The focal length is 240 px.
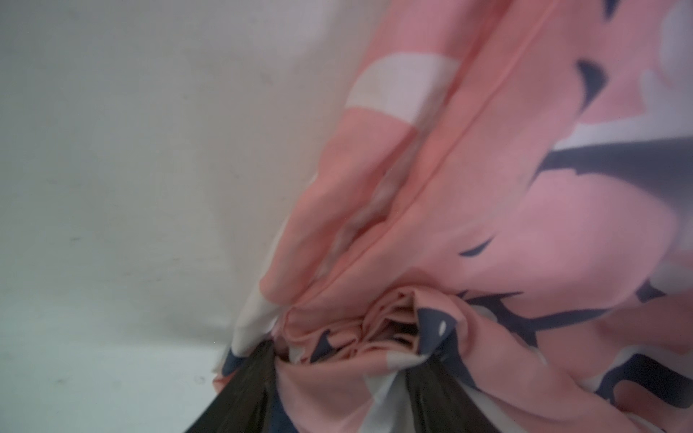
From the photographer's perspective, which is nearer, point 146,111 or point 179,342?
point 146,111

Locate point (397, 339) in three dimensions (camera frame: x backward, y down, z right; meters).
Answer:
(-0.081, 0.039, 0.018)

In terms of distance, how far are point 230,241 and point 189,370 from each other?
6.0 cm

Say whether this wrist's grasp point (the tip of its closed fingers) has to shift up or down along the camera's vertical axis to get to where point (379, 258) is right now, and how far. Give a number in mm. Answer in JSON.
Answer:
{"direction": "up", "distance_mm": 38}

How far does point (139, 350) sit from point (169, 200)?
0.061m

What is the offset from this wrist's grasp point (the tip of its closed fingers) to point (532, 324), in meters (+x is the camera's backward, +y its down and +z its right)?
(-0.002, -0.009, 0.076)

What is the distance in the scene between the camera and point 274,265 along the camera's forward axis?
73mm

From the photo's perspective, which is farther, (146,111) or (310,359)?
(310,359)

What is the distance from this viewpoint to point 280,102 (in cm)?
6.0

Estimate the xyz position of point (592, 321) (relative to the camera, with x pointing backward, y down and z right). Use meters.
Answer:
(-0.098, 0.041, 0.101)

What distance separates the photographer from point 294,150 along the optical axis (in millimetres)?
66

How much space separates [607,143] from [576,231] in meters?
0.026

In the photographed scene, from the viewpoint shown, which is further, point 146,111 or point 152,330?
point 152,330

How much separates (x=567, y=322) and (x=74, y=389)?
19.2 centimetres

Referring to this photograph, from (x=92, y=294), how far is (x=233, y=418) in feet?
0.193

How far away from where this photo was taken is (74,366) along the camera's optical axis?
0.087 meters

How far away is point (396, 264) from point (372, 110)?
4.2 centimetres

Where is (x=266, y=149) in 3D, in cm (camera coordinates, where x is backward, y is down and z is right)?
(-6.5, -1.6, -2.0)

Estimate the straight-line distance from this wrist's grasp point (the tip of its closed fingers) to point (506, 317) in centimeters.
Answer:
6.6

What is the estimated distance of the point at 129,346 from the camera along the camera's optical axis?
0.285 ft

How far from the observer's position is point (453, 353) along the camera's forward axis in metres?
0.085

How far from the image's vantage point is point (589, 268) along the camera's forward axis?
82 mm

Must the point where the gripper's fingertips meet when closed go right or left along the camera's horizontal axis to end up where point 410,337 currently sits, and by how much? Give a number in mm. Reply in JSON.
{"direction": "right", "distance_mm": 22}

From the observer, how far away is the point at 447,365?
0.282 feet

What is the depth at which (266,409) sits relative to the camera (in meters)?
0.079
